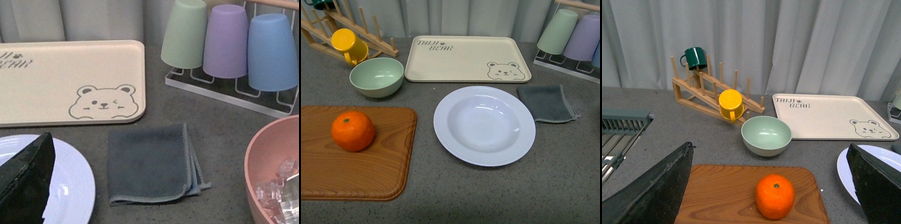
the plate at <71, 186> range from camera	42 cm
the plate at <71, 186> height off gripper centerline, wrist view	down: 27 cm
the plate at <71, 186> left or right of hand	left
